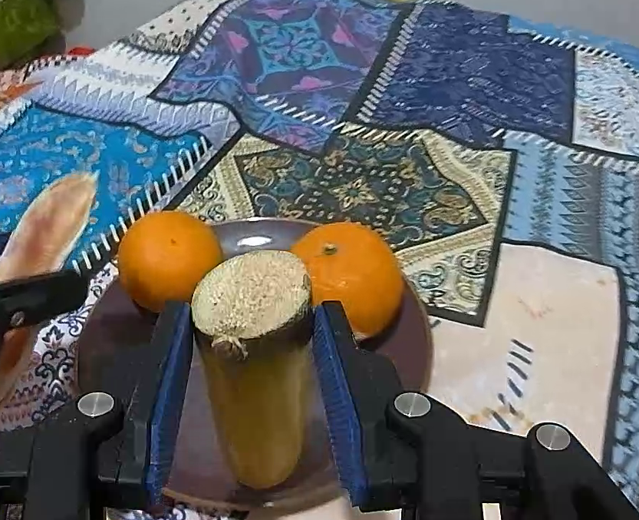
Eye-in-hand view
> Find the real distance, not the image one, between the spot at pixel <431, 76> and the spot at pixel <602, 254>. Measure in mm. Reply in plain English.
The estimated distance from the spot at pixel <602, 254> to the spot at pixel <431, 76> is 253 millimetres.
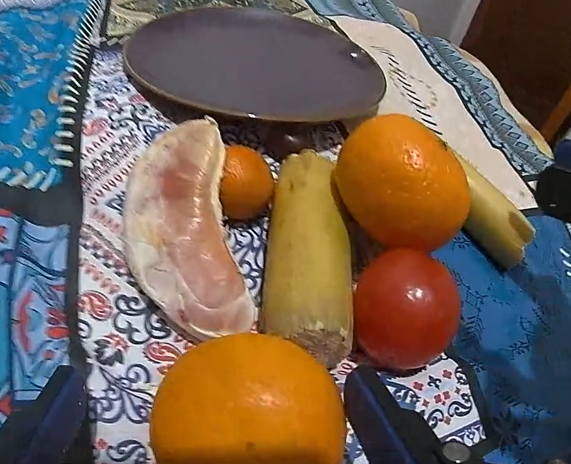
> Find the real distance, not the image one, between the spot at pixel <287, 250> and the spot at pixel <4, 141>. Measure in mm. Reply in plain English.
The estimated distance from the spot at pixel <4, 141> to the spot at pixel <287, 250> is 182 millimetres.
